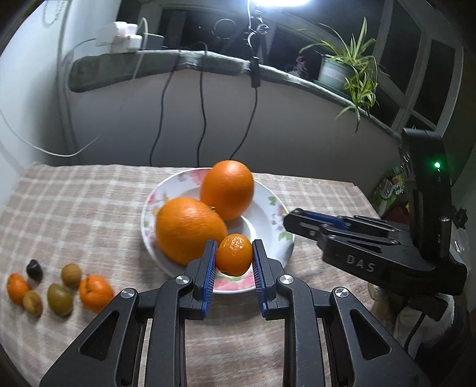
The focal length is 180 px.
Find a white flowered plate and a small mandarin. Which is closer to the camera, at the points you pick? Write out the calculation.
White flowered plate: pixel (276, 214), depth ≈ 23.7 cm
Small mandarin: pixel (234, 258), depth ≈ 10.6 cm
Depths: 10.6 < 23.7
Closer to the camera: small mandarin
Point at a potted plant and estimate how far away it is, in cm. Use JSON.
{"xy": [348, 71], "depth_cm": 35.0}
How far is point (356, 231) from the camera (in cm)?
15.4
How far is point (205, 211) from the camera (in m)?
0.16
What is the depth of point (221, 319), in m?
0.15
